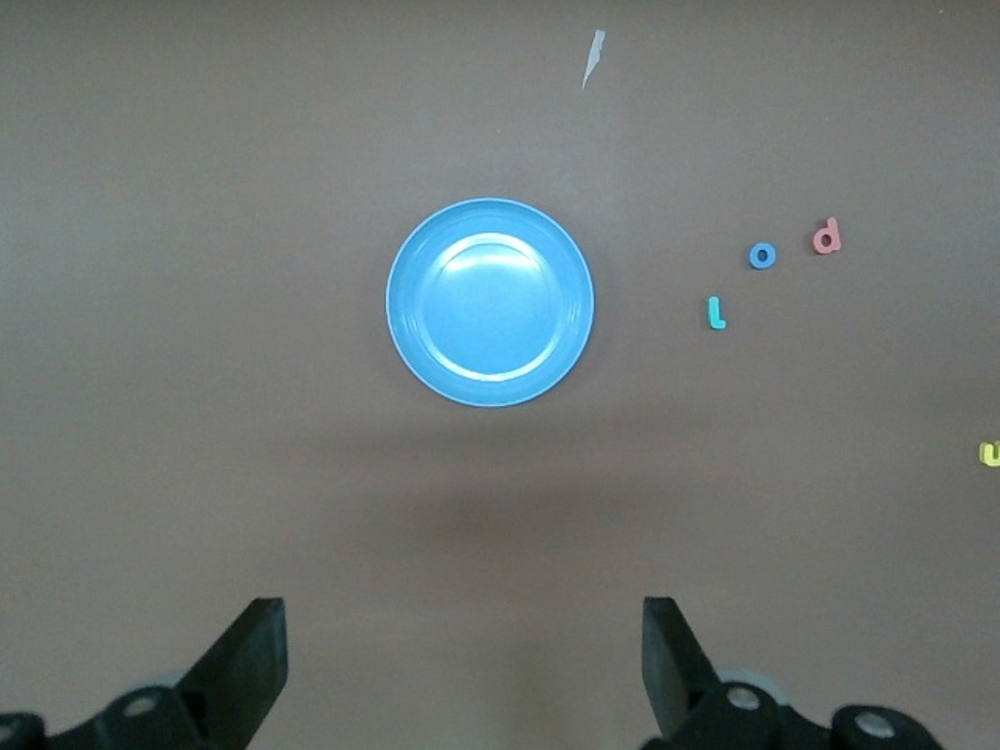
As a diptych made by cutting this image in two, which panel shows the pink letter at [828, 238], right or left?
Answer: Right.
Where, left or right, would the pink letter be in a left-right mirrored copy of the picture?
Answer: Left.
